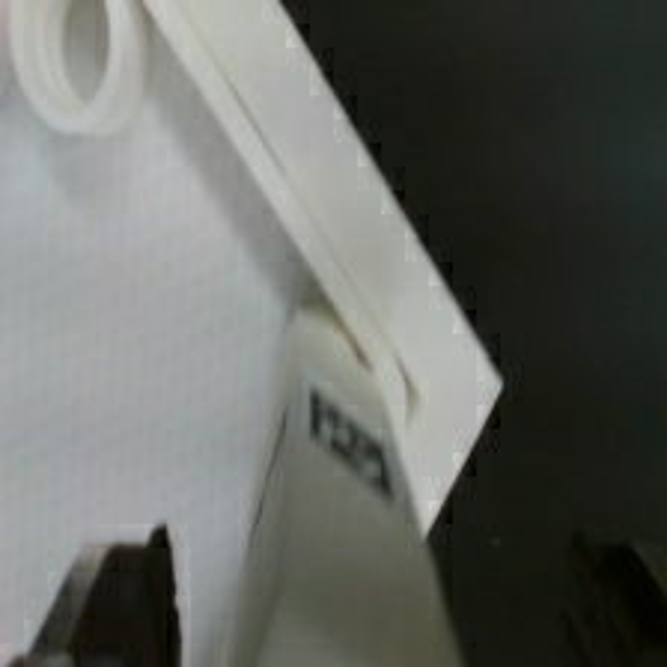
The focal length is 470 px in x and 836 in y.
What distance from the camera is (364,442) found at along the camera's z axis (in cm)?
11.9

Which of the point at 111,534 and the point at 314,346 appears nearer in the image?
the point at 314,346

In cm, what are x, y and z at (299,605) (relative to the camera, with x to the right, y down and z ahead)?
(-0.6, 2.3, 6.8)

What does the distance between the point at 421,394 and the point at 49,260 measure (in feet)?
0.454

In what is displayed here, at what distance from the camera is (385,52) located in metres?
0.177

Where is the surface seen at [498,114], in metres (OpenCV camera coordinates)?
(0.062, -0.047, 0.183)

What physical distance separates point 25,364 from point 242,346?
0.081m

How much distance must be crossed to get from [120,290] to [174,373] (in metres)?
0.026

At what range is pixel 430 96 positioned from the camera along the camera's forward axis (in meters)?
0.180

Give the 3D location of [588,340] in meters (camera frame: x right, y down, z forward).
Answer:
(0.103, 0.003, 0.196)

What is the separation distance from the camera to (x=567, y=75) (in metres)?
0.183

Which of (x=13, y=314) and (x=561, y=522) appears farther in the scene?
(x=561, y=522)

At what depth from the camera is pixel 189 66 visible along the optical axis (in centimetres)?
14.6

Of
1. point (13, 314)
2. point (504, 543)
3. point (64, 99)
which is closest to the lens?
point (64, 99)

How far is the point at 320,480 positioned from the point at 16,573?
0.157m

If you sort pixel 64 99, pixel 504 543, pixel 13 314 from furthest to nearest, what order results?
pixel 504 543 → pixel 13 314 → pixel 64 99

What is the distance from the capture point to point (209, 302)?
180mm

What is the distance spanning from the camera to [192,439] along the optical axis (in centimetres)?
18.5

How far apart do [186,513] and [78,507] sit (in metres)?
0.041

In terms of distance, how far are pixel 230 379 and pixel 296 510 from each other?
10.6 centimetres

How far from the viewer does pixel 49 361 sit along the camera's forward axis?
0.178m

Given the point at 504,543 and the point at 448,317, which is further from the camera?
the point at 504,543

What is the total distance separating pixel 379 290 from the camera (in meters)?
0.160
